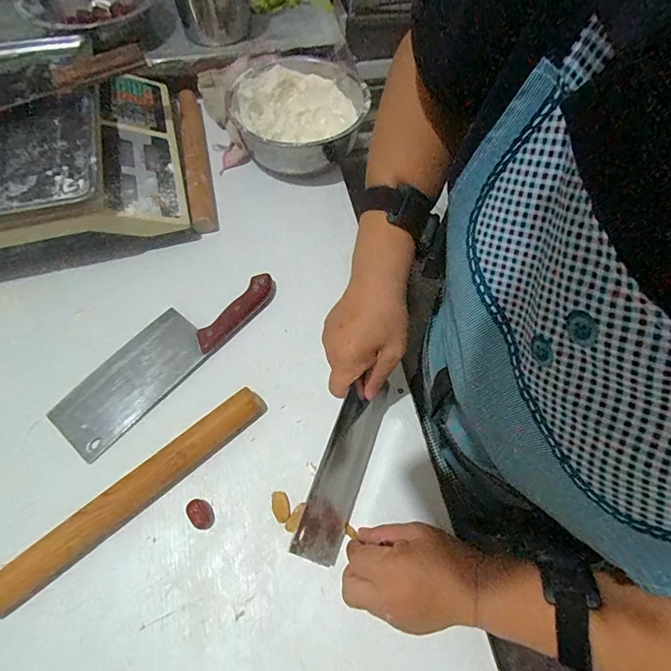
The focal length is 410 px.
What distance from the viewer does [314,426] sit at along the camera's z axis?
449 mm

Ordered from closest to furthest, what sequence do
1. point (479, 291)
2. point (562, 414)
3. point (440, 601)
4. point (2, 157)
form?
point (562, 414) → point (479, 291) → point (440, 601) → point (2, 157)

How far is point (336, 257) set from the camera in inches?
21.31

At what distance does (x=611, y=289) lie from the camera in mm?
176

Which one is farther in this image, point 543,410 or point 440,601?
point 440,601

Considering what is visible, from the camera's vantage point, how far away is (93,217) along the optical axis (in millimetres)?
491

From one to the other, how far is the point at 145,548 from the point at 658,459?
41.4cm

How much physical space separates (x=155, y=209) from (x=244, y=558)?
1.393 ft

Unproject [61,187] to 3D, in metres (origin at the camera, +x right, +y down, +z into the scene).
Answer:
(-0.315, -0.170, 0.471)

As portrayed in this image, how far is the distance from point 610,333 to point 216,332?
0.399 meters

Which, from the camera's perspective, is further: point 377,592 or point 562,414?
point 377,592

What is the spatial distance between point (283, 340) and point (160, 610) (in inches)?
11.38

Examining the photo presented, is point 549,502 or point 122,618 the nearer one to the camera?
point 549,502

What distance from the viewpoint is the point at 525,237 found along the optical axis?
23.0 centimetres

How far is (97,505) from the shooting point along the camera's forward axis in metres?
0.380

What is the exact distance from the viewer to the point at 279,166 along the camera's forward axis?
22.86 inches

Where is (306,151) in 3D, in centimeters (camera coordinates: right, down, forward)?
(-4.0, -25.4, 56.5)

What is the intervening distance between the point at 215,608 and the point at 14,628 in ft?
0.572

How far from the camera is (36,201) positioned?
1.483ft

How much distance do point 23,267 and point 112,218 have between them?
5.51 inches

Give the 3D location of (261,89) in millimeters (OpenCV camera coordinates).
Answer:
(-114, -380, 633)

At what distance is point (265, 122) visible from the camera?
64.0 cm

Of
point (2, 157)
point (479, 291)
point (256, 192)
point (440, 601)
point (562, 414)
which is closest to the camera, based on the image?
point (562, 414)
